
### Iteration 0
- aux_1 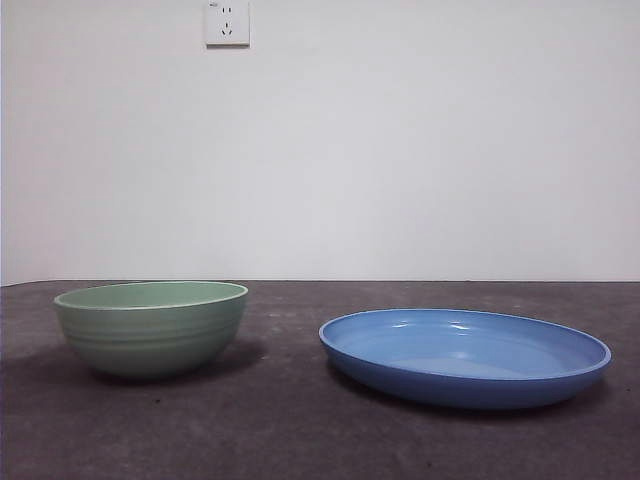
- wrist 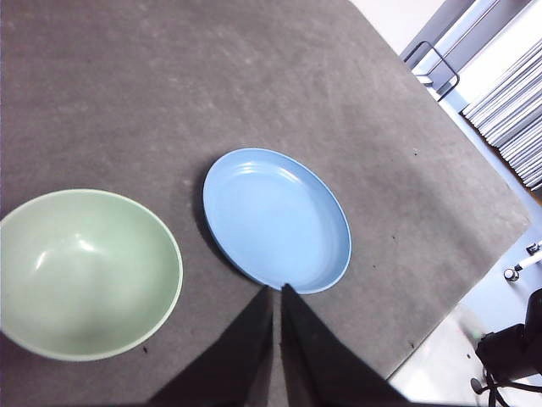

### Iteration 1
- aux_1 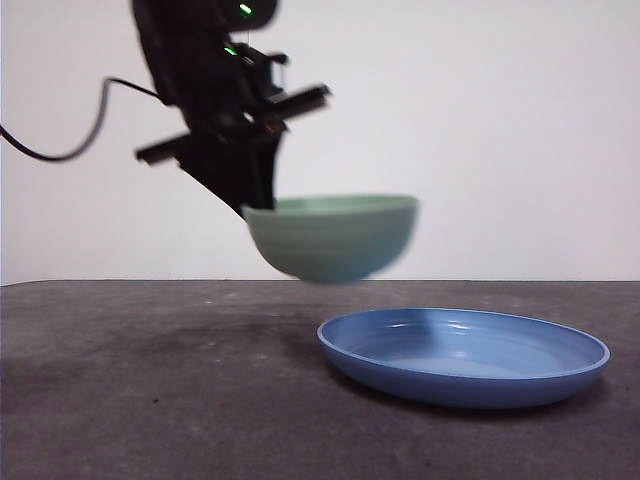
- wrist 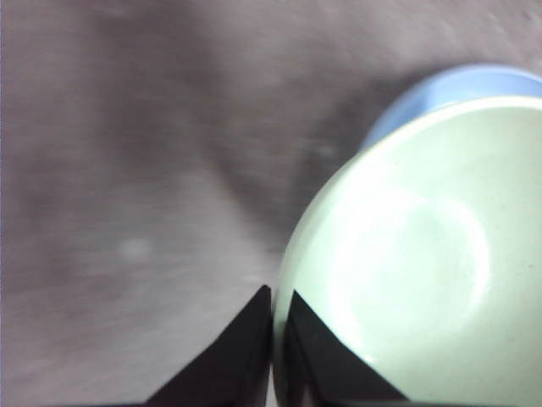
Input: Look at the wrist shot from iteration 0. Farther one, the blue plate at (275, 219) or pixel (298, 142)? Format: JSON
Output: {"answer": "pixel (298, 142)"}
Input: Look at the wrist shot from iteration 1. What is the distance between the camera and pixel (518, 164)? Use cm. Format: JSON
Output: {"answer_cm": 13.0}
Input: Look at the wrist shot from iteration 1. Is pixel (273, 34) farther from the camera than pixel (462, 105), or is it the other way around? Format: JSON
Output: {"answer": "pixel (273, 34)"}
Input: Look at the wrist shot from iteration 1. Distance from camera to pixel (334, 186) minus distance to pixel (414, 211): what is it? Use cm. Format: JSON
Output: {"answer_cm": -4.0}
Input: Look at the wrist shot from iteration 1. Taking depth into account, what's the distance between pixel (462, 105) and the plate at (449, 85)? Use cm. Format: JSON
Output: {"answer_cm": 15.5}
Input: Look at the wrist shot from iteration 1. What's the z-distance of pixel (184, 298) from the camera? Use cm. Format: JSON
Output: {"answer_cm": 22.1}
